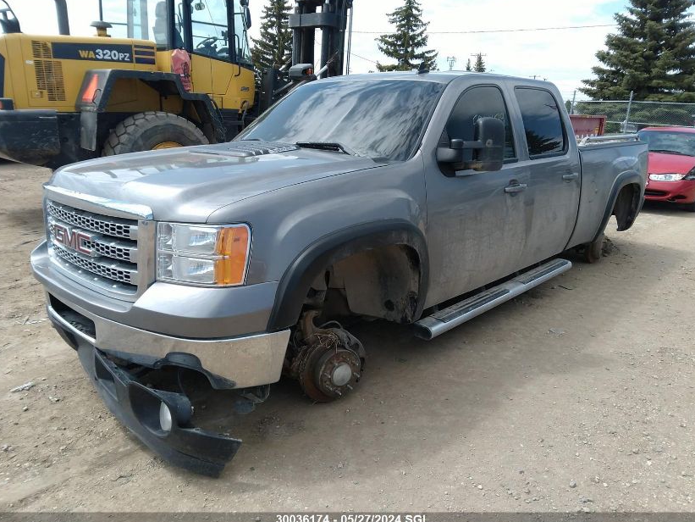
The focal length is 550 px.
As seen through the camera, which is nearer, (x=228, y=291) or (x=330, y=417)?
(x=228, y=291)

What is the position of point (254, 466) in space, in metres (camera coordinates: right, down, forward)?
(-0.47, 1.04, 2.76)

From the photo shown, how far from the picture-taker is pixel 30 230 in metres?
7.11

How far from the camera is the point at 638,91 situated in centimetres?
3544

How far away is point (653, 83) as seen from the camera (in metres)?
34.3

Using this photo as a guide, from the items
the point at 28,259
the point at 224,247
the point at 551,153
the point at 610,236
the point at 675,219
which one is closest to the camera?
the point at 224,247

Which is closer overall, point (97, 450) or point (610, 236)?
point (97, 450)

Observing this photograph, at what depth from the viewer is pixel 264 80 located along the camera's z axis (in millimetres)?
9658

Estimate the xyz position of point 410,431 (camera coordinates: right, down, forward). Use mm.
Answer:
(353, 961, 3076)

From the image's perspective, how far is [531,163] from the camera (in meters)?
4.39

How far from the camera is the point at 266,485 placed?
263cm

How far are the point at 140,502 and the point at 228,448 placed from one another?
0.47 metres

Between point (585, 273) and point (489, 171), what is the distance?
3.13m

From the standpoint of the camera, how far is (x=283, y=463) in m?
2.78

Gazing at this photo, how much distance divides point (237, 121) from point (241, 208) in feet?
24.0

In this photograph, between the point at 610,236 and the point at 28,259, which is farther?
the point at 610,236

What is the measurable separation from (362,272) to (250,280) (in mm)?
1117

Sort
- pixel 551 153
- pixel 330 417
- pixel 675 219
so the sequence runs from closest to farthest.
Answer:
pixel 330 417
pixel 551 153
pixel 675 219

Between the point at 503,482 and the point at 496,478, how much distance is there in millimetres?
40

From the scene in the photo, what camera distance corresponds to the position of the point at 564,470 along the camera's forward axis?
2766mm

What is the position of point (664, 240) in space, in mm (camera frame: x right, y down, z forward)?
(4681, -306, 8018)

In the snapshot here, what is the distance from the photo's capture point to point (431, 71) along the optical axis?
4166 mm

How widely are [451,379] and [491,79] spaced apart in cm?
230
